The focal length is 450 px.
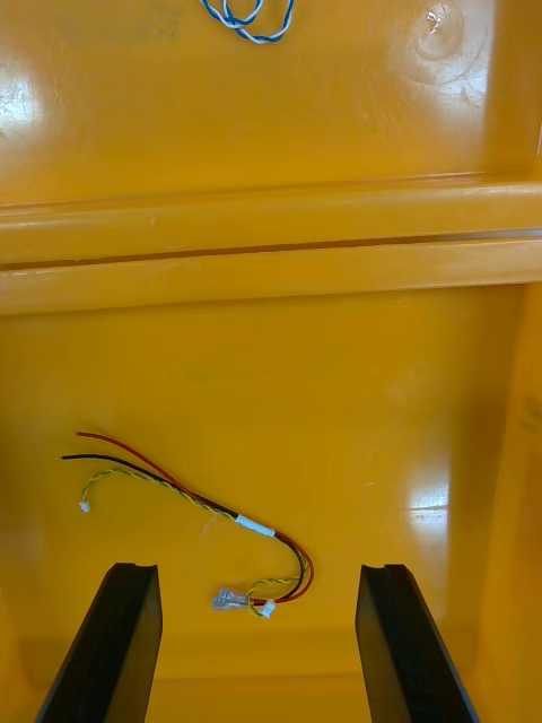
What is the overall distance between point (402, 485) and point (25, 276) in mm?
213

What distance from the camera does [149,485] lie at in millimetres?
251

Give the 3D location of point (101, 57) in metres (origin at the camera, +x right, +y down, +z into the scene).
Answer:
(-0.066, -0.125, 0.182)

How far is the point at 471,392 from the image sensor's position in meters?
0.232

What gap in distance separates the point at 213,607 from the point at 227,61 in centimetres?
29.6

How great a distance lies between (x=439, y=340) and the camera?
0.730 feet

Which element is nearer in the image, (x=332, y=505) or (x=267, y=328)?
(x=267, y=328)

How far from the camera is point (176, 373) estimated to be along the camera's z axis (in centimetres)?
22.8

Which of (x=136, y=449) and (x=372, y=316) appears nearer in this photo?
(x=372, y=316)

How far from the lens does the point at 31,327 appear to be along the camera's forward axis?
0.220 meters

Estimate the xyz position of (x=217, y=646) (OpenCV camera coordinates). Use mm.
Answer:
(-29, 189, 292)

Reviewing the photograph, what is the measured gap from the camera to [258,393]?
232 millimetres

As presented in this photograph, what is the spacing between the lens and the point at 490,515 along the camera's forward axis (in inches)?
10.11

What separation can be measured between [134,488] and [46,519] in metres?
0.058

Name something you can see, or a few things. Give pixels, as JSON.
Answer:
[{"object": "cable", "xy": [210, 505]}]

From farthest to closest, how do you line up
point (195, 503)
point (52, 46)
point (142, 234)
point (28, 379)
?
point (195, 503), point (28, 379), point (52, 46), point (142, 234)

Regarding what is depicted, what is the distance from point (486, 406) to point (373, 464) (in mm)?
67

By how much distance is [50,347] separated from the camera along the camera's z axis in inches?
8.81
